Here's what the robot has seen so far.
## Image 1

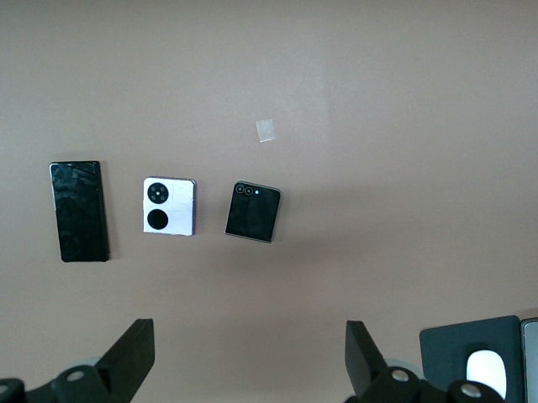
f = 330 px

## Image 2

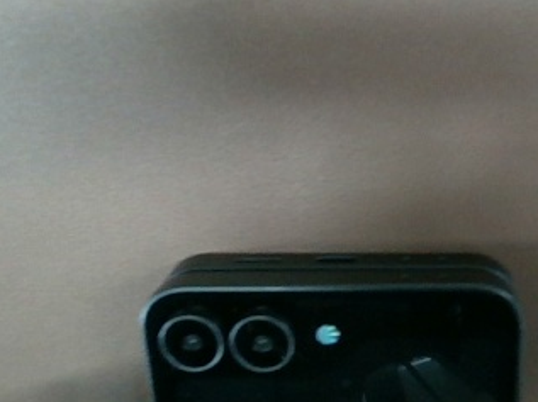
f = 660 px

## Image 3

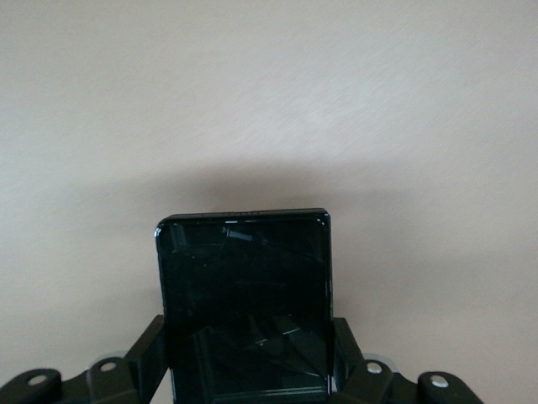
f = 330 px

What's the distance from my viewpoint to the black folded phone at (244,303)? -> 5.2 inches.
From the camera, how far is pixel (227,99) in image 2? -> 4.9 inches.
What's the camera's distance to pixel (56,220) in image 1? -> 20.0 inches.
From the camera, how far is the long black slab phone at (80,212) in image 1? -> 19.5 inches.
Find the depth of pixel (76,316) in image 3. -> 7.9 inches.
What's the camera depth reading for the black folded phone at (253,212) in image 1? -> 19.3 inches.
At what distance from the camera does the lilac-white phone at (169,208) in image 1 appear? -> 19.1 inches.
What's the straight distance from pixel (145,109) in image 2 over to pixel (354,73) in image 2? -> 1.6 inches.
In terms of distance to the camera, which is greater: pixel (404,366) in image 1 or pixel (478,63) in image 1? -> Pixel (404,366) in image 1.
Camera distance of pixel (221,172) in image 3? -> 7.3 inches.
